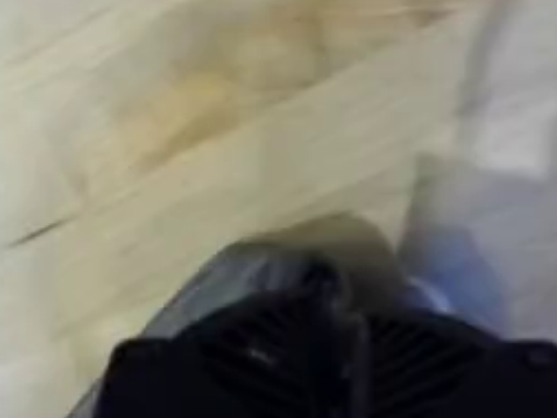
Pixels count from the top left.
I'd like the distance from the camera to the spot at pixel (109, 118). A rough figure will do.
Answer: 13 inches
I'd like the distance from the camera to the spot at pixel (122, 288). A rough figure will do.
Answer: 13 inches
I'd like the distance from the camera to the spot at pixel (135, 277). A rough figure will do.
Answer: 13 inches
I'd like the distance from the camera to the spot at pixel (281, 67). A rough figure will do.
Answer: 11 inches
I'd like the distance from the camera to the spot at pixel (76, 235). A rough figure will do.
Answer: 13 inches
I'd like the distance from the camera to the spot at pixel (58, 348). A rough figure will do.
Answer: 14 inches
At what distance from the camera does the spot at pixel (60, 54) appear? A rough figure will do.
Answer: 13 inches
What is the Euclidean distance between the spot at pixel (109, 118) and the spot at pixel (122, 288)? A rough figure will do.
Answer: 3 inches
